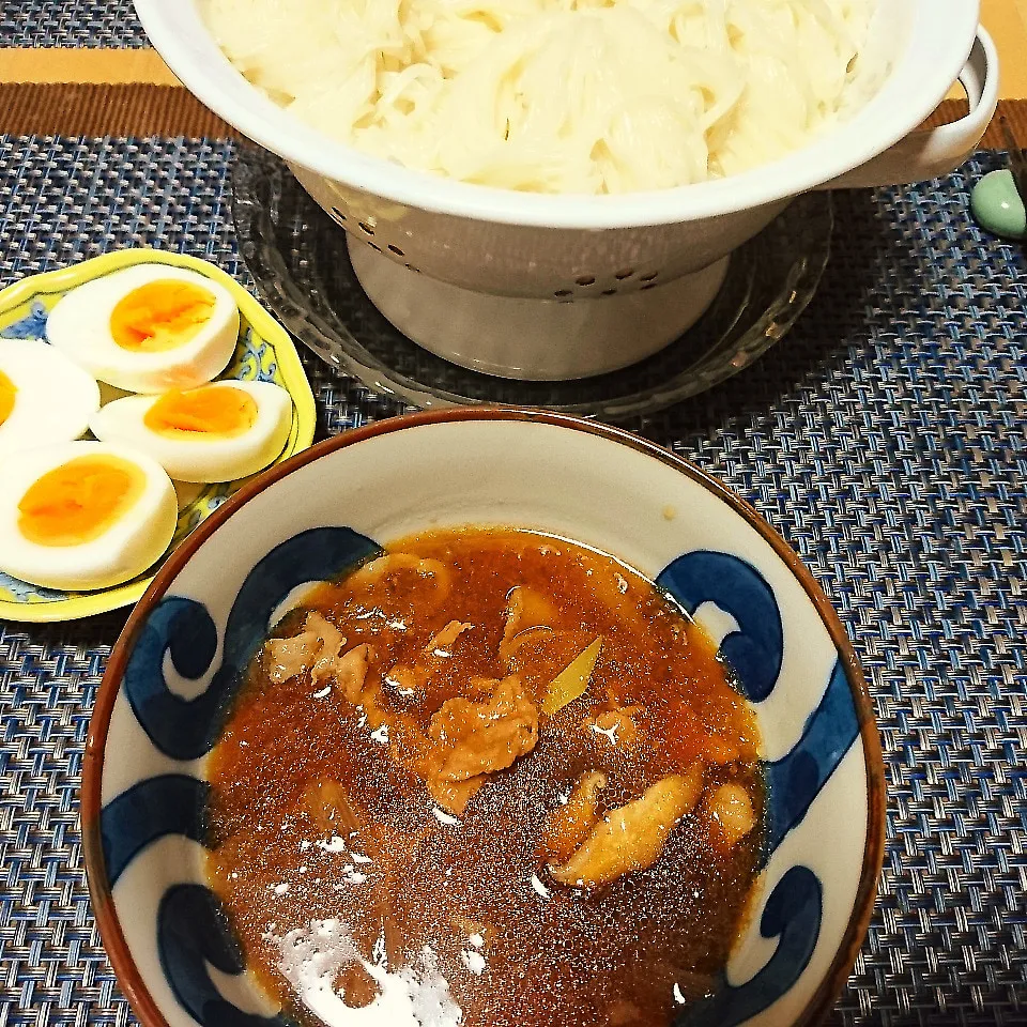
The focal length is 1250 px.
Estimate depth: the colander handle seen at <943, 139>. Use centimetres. About 31.5 centimetres.
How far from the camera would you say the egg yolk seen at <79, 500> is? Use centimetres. 33.3 centimetres from the camera.
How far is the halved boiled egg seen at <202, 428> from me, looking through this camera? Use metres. 0.349 metres or so.
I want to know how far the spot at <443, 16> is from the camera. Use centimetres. I'd estimate 34.7 centimetres.
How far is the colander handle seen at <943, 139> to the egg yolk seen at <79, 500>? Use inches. My estimate is 9.5 inches.
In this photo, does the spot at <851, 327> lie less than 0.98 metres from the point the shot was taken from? Yep
